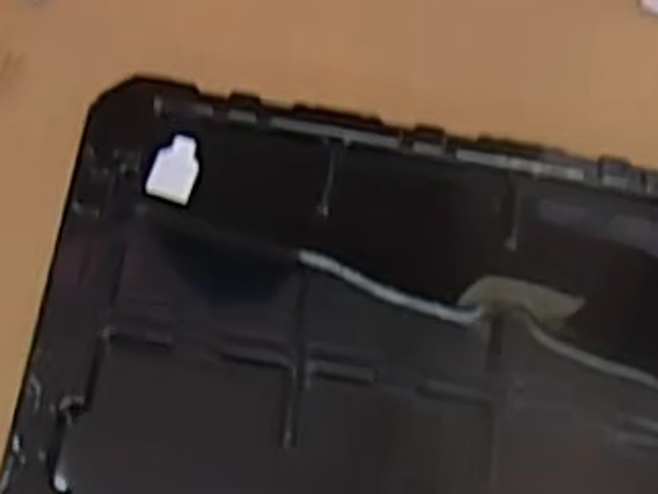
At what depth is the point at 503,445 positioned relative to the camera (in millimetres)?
473

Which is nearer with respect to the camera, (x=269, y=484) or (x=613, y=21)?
(x=269, y=484)

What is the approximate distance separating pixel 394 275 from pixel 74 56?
0.175 metres

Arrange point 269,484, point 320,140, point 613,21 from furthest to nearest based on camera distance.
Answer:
point 613,21 > point 320,140 > point 269,484

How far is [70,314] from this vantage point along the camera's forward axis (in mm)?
476

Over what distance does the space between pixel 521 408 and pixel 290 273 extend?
10.9 centimetres

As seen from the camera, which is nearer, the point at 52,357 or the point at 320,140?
the point at 52,357

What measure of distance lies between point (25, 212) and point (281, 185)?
0.110 meters

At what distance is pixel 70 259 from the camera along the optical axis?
1.594ft

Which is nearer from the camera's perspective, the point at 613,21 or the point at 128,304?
the point at 128,304

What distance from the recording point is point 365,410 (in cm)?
47.6

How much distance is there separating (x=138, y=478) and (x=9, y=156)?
5.91 inches

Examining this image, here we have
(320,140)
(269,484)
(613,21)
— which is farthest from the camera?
(613,21)

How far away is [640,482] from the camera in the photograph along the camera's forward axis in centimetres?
47.7

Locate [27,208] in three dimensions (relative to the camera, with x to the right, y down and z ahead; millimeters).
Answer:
(-127, -16, 492)

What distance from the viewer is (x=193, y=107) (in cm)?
51.2

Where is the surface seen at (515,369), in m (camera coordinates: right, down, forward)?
(0.075, 0.050, 0.482)

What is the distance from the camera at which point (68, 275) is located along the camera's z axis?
0.483 m

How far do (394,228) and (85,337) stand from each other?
137 millimetres

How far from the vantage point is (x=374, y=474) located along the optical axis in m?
0.468

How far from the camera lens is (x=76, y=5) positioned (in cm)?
53.6

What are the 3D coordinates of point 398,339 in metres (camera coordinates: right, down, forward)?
(0.028, 0.038, 0.485)

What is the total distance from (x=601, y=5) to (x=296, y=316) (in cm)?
22.6
